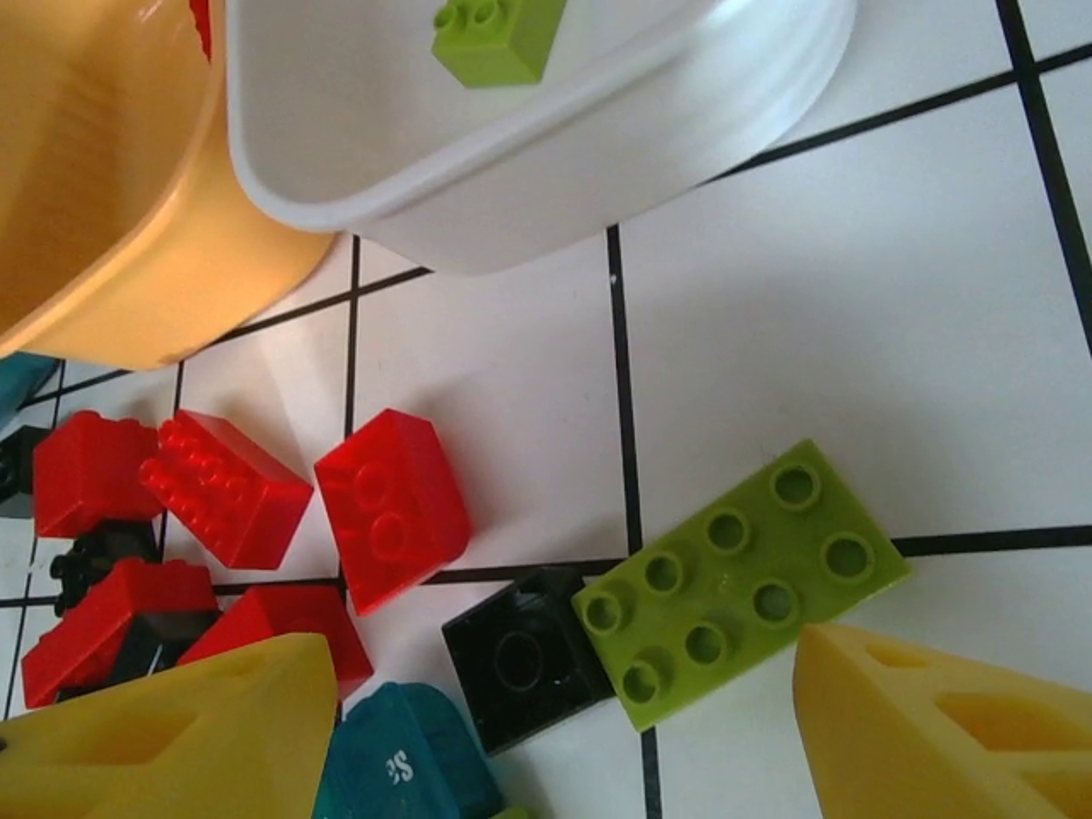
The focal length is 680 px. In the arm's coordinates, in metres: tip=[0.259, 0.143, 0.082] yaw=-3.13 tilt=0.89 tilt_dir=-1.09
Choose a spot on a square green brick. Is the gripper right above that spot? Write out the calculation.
Square green brick: pixel (782, 553)
Spot straight below the gripper: (687, 651)
Offset right in the image ≈ 0.021 m
Offset up in the image ≈ 0.018 m
Image right, in the arm's axes = (cos(yaw), sin(yaw)) = (cos(-3.13), sin(-3.13)) = (-1.000, -0.012)
Image up, in the arm's axes = (-sin(yaw), cos(yaw)) = (0.012, -1.000)
Move = offset right × image right + offset up × image up = 0.021 × (-1.000, -0.012) + 0.018 × (0.012, -1.000) = (-0.021, -0.018) m
Goal = tip + move = (0.259, 0.143) + (-0.021, -0.018) = (0.238, 0.125) m
Distance to move = √((-0.021)² + (-0.018)²) = 0.028 m
Lined up (within 0.02 m)? 0.028 ≥ 0.02, so no
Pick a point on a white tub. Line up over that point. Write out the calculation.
White tub: pixel (359, 137)
Spot straight below the gripper: (687, 651)
Offset right in the image ≈ -0.088 m
Offset up in the image ≈ 0.154 m
Image right, in the arm's axes = (cos(yaw), sin(yaw)) = (cos(-3.13), sin(-3.13)) = (-1.000, -0.012)
Image up, in the arm's axes = (-sin(yaw), cos(yaw)) = (0.012, -1.000)
Move = offset right × image right + offset up × image up = -0.088 × (-1.000, -0.012) + 0.154 × (0.012, -1.000) = (0.090, -0.153) m
Goal = tip + move = (0.259, 0.143) + (0.090, -0.153) = (0.349, -0.010) m
Distance to move = √(0.090² + (-0.153)²) = 0.178 m
Lined up before moving (within 0.02 m)? 0.178 ≥ 0.02, so no
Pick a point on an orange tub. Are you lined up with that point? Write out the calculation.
Orange tub: pixel (139, 255)
Spot straight below the gripper: (687, 651)
Offset right in the image ≈ -0.141 m
Offset up in the image ≈ 0.112 m
Image right, in the arm's axes = (cos(yaw), sin(yaw)) = (cos(-3.13), sin(-3.13)) = (-1.000, -0.012)
Image up, in the arm's axes = (-sin(yaw), cos(yaw)) = (0.012, -1.000)
Move = offset right × image right + offset up × image up = -0.141 × (-1.000, -0.012) + 0.112 × (0.012, -1.000) = (0.142, -0.110) m
Goal = tip + move = (0.259, 0.143) + (0.142, -0.110) = (0.401, 0.033) m
Distance to move = √(0.142² + (-0.110)²) = 0.180 m
Lined up (within 0.02 m)? 0.180 ≥ 0.02, so no
